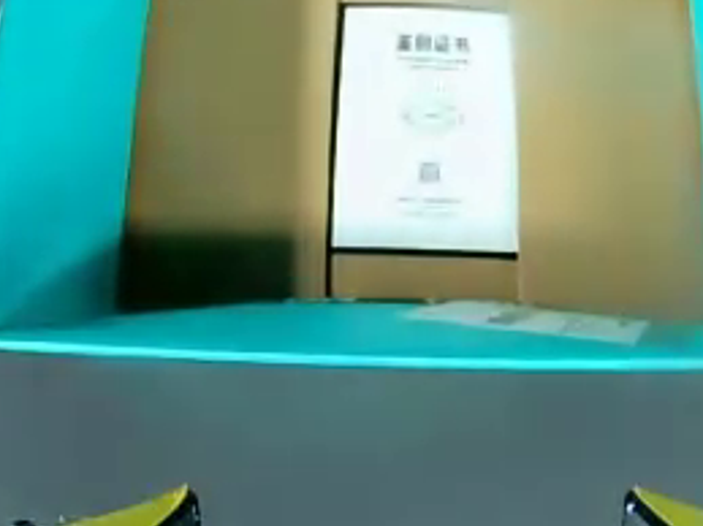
Give the depth of the white sheet at pixel (427, 128) relative to the camera.
=> 34.7 cm
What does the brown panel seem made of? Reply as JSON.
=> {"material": "cardboard"}
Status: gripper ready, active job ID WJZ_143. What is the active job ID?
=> The active job ID is WJZ_143.
Would the white sheet at pixel (427, 128) make it through a 20 cm-wide passage?
=> yes
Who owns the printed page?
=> Can't tell from the photo.
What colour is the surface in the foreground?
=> The foreground surface is plain grey.
